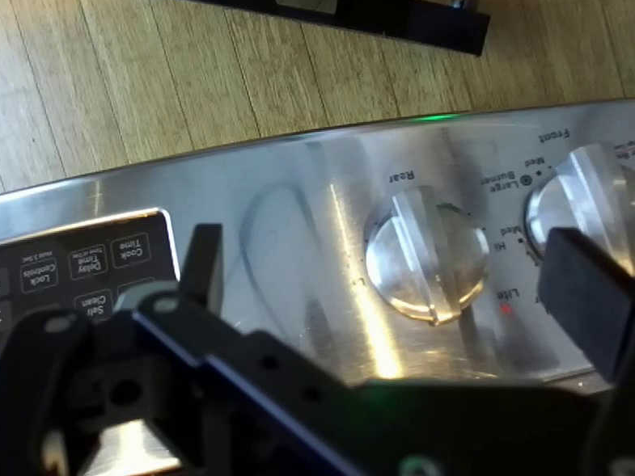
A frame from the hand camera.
### Can you confirm whether the rear-burner knob at (425, 253) is wider than 0.07 m?
no

### To reach the front-burner knob at (593, 206), does the rear-burner knob at (425, 253) need to go left or right, judging by the image?
right

